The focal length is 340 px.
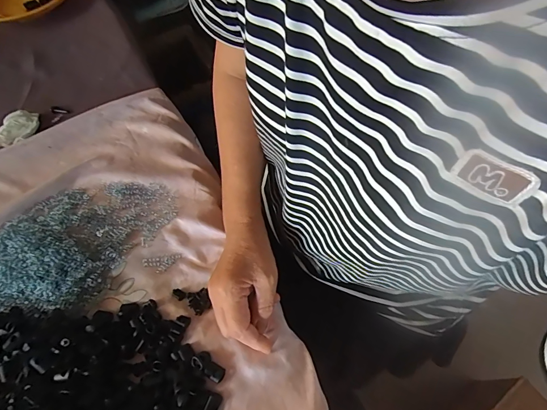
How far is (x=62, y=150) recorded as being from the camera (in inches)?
21.30

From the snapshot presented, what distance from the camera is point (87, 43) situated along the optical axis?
65.7cm

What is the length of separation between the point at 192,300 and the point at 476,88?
0.365 metres

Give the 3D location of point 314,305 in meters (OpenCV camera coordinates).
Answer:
(0.062, 0.149, 0.521)

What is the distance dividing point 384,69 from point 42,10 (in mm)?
805

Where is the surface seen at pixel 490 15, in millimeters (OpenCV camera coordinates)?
(85, -74, 128)

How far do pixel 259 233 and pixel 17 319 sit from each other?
0.289 m

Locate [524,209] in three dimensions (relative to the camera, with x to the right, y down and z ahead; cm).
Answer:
(12.1, 0.2, 16.3)

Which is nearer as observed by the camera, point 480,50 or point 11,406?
point 480,50

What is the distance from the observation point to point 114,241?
17.98 inches

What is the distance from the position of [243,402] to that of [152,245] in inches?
8.44

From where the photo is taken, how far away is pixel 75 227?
1.522ft

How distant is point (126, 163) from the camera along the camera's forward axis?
52.3 centimetres

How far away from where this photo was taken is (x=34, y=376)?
1.195 ft

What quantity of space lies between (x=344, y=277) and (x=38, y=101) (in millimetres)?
588

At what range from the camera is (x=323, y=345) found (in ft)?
1.643

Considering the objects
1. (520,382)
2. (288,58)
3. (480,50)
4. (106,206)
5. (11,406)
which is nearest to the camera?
(480,50)

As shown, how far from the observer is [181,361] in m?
0.377

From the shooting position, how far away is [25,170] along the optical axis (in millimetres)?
523

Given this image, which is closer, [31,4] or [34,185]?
[34,185]

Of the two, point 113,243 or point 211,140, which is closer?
point 113,243

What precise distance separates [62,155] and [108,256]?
0.687 ft

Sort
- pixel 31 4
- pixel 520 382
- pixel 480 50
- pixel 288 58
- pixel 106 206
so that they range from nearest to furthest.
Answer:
1. pixel 480 50
2. pixel 288 58
3. pixel 106 206
4. pixel 520 382
5. pixel 31 4
